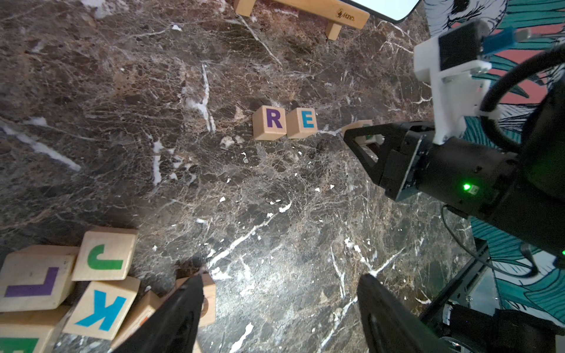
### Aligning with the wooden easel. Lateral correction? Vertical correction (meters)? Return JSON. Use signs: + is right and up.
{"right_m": 0.087, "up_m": 0.145}

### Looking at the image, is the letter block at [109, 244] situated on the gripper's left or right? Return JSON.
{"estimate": "left"}

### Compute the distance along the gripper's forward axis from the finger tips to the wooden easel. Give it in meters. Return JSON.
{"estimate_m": 0.265}

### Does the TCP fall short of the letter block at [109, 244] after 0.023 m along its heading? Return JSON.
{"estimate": true}

